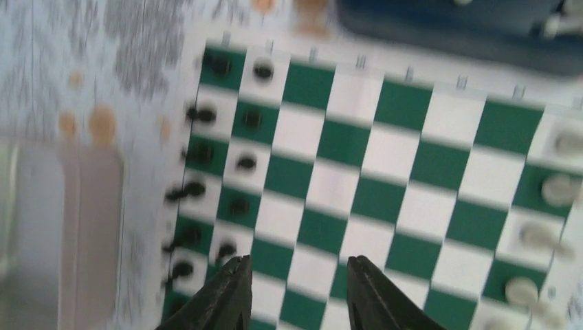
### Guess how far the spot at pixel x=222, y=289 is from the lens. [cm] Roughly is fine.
7

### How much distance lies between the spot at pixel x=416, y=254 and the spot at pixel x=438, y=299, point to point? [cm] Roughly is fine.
4

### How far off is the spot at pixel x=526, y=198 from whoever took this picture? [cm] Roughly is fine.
21

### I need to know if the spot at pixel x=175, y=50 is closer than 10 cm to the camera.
No

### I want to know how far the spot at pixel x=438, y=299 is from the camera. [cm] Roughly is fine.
23

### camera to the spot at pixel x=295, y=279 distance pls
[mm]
254

